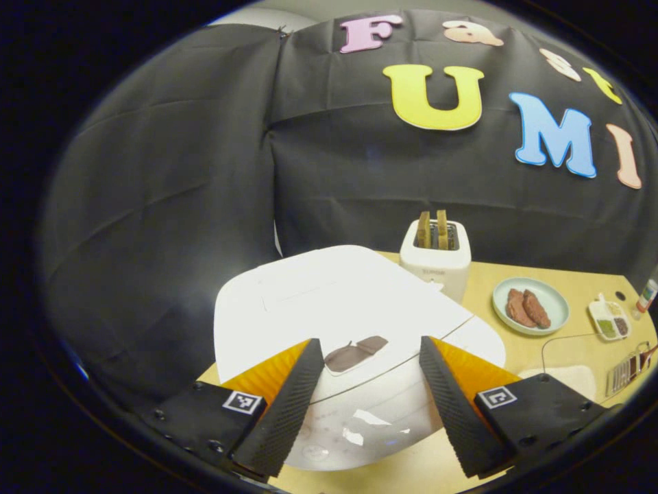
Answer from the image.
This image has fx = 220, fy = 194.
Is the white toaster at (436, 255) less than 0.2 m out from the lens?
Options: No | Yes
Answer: No
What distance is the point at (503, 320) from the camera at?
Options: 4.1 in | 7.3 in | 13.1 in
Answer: 13.1 in
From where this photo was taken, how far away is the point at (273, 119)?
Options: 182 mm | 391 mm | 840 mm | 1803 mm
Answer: 840 mm
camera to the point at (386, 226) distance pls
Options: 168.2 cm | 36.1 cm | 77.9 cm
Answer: 77.9 cm
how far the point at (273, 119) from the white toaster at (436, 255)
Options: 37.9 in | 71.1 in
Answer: 37.9 in
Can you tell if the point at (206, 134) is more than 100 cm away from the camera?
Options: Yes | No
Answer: No
